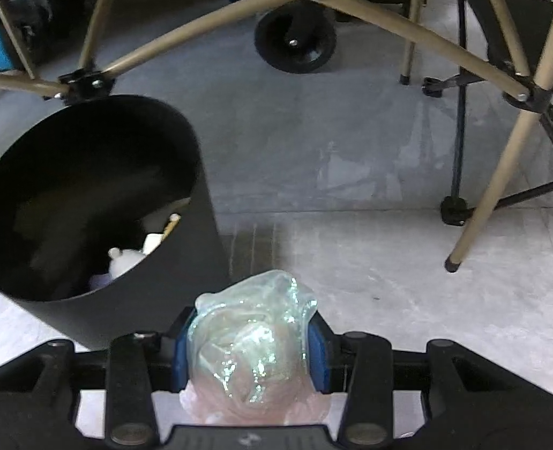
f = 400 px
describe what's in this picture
A black gripper holds a shiny, iridescent crinkled item above a grey concrete floor, with a black bin holding a few small items at left and tan and black folding-frame legs plus a black wheel behind.
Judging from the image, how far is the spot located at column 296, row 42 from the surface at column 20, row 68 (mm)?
781 mm
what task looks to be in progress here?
It looks like a shiny crinkled item is being picked up or carried, possibly to go in the black bin, though the photo alone doesn't confirm that.
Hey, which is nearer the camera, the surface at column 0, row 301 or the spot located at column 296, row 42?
the surface at column 0, row 301
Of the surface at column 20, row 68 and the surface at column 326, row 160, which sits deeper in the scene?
the surface at column 20, row 68
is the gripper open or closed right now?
It's partly open, with its jaws closed around a shiny translucent item between them.
